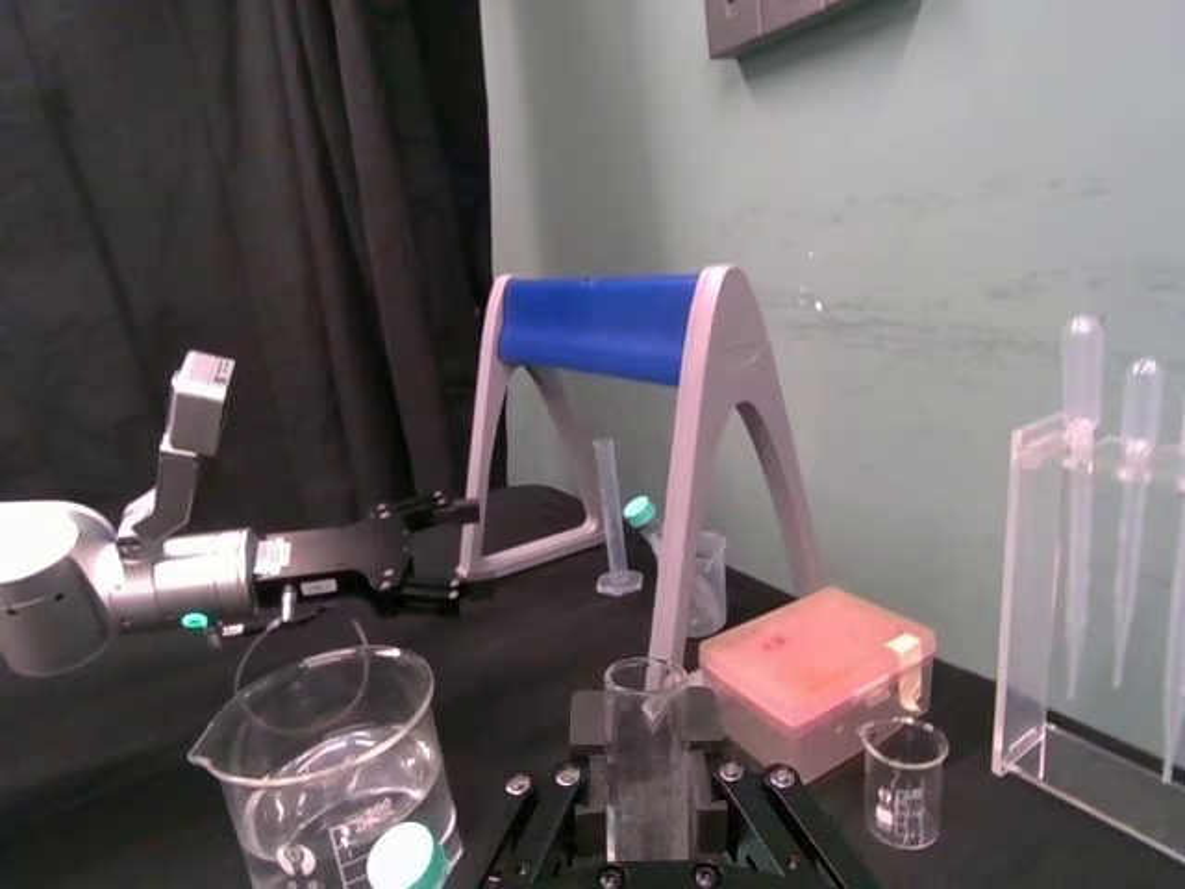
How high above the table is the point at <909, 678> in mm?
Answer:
Relative to the table, the height of the point at <909, 678> is 33 millimeters.
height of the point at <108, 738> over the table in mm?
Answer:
The point at <108, 738> is 0 millimeters above the table.
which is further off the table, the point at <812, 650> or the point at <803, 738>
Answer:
Of the point at <812, 650> and the point at <803, 738>, the point at <812, 650> is higher.
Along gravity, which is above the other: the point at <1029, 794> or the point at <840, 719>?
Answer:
Of the point at <1029, 794> and the point at <840, 719>, the point at <840, 719> is higher.
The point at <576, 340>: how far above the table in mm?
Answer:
The point at <576, 340> is 225 millimeters above the table.
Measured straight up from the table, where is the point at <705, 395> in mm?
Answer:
Relative to the table, the height of the point at <705, 395> is 202 millimeters.
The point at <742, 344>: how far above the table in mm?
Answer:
Relative to the table, the height of the point at <742, 344> is 226 millimeters.
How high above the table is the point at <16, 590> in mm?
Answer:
The point at <16, 590> is 148 millimeters above the table.
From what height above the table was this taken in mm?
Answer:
The lens's height over the table is 295 millimeters.
